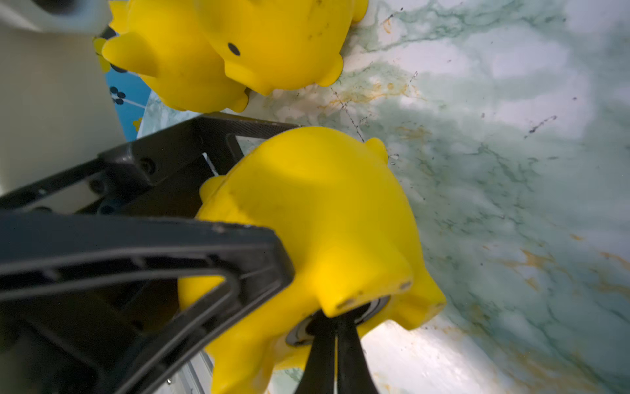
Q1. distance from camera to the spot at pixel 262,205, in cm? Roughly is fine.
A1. 8 centimeters

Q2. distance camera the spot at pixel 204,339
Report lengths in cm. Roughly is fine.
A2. 6 centimeters

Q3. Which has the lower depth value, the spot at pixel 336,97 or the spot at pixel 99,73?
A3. the spot at pixel 99,73

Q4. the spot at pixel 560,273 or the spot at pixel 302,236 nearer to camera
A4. the spot at pixel 302,236

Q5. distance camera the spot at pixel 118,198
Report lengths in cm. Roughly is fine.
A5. 10 centimeters

